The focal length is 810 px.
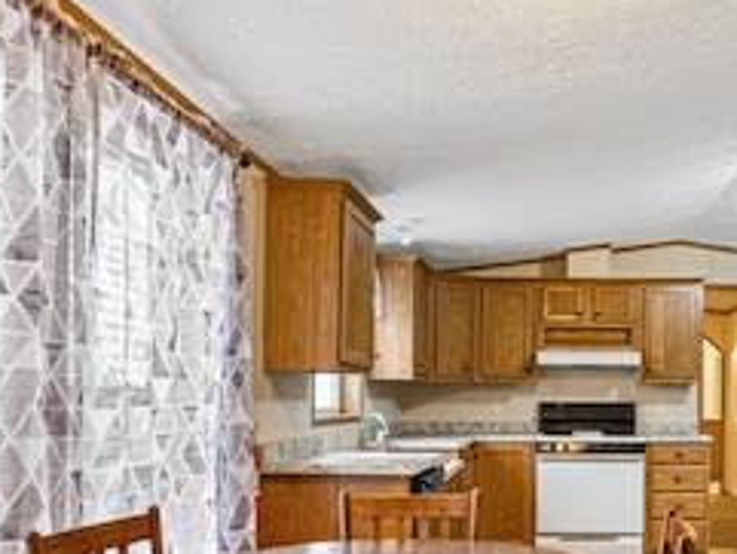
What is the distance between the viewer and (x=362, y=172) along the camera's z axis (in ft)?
12.9

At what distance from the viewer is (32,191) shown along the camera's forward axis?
81.2 inches

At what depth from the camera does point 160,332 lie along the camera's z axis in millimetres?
2643

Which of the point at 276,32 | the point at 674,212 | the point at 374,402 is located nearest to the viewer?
the point at 276,32

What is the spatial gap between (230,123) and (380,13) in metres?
1.04

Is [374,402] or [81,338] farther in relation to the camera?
[374,402]

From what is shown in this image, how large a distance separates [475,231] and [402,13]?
2.94m

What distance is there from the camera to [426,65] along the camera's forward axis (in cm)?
279

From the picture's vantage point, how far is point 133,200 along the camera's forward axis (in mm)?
2568

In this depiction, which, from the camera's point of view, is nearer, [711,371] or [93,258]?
[93,258]

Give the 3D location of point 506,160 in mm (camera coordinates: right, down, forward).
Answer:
(667, -527, 3830)

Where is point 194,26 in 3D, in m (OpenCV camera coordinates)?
(-0.44, -0.67, 2.54)

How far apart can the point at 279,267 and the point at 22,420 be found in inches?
73.9

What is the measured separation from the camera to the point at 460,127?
338 centimetres

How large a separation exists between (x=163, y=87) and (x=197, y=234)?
46cm

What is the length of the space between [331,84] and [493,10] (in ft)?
2.32

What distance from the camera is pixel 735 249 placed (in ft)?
19.4

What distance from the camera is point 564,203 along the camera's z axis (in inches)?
184

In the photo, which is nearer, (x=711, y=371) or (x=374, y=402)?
(x=374, y=402)

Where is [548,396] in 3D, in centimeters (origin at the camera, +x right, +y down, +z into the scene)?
(144, 94, 620)

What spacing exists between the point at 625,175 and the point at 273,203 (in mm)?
1772

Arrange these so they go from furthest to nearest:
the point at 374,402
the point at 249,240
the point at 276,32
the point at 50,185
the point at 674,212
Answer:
the point at 374,402, the point at 674,212, the point at 249,240, the point at 276,32, the point at 50,185

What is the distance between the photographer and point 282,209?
12.5ft
